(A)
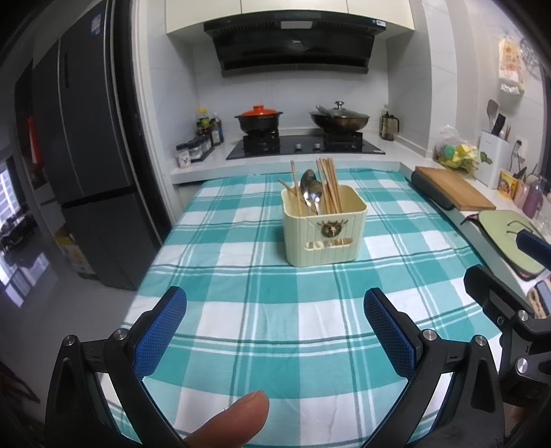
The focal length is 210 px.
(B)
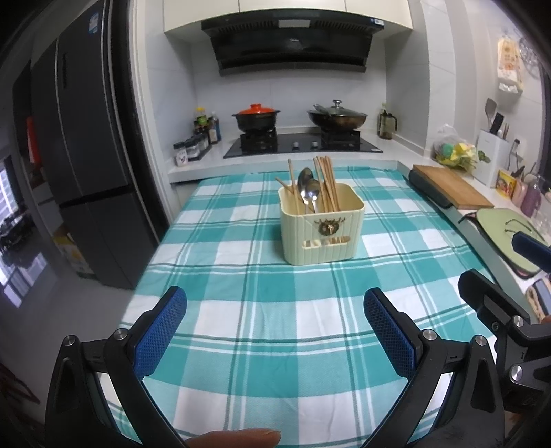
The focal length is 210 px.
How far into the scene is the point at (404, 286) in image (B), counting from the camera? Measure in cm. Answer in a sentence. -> Its depth is about 35.5 cm.
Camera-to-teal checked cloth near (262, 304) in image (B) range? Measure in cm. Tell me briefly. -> About 36.5 cm from the camera.
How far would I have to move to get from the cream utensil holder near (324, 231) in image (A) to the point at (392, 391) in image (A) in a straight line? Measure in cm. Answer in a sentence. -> The distance is about 29.9 cm.
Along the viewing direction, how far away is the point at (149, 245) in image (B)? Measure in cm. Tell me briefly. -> Around 99.2 cm.
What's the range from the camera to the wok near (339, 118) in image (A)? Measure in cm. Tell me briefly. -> About 85.3 cm.
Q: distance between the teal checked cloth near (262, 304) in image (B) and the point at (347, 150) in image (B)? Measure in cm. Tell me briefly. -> About 80.3 cm.
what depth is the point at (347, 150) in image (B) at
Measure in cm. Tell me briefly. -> About 89.0 cm from the camera.
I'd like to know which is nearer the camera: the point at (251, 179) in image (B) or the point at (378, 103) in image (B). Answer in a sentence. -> It looks like the point at (251, 179) in image (B) is nearer.
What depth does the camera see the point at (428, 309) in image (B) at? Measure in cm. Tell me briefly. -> 30.1 cm, roughly.
